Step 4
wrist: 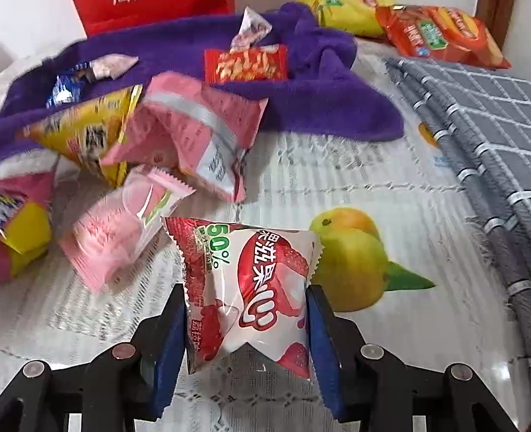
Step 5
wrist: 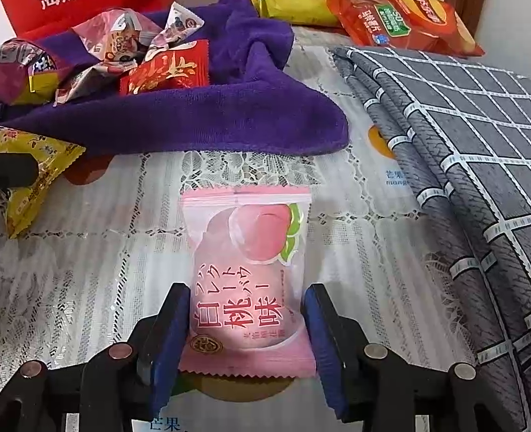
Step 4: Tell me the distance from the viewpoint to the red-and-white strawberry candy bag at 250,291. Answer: 10.6cm.
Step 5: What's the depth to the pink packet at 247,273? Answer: 11.0cm.
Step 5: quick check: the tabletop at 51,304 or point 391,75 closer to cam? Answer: The tabletop at 51,304.
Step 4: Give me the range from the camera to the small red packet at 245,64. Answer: 23.3cm.
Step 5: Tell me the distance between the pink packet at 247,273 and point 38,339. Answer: 10.1cm.
